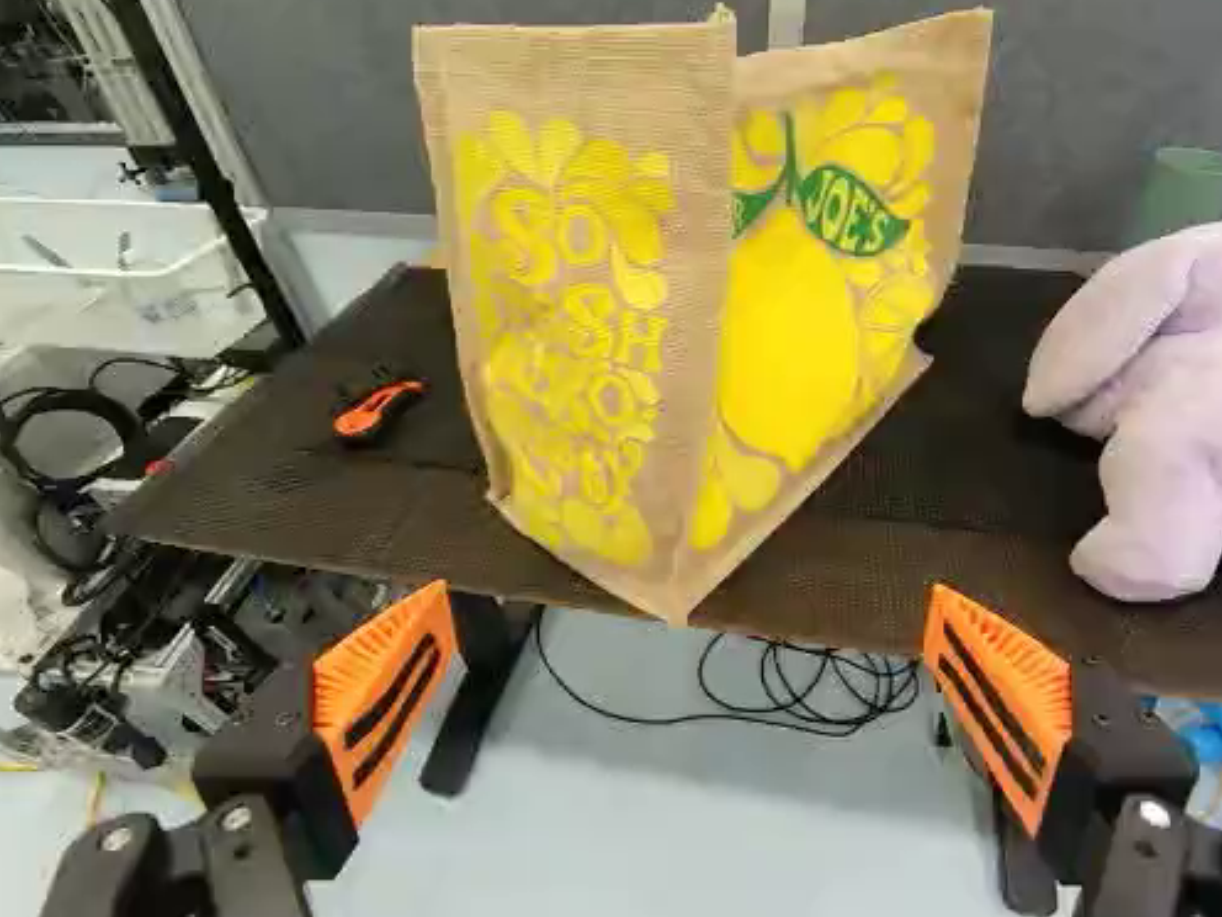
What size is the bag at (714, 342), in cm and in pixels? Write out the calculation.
Actual size ≈ 31.9 cm
Edge pixels: (701, 26), (724, 575)
Size in the image = √((724 - 701)² + (575 - 26)²) = 549 px
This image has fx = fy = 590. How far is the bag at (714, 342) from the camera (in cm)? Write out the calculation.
Distance = focal length × actual size / size in the image = 590 × 31.9 / 549 = 34.3 cm
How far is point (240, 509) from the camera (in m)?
0.50
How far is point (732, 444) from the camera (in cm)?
43.3
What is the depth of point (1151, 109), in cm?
71.5
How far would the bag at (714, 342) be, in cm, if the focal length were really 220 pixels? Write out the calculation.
Distance = focal length × actual size / size in the image = 220 × 31.9 / 549 = 12.8 cm
